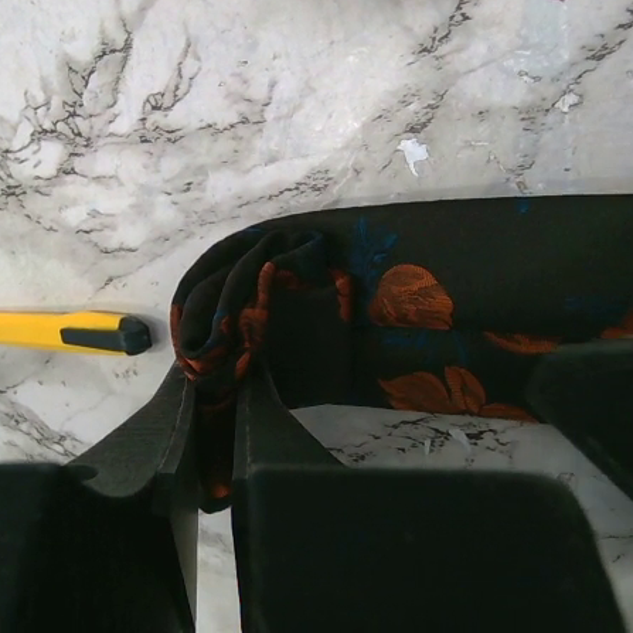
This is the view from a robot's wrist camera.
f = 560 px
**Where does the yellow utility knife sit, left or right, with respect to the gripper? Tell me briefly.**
Left, judging by the image.

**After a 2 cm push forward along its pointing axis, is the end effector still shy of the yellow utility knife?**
Yes.

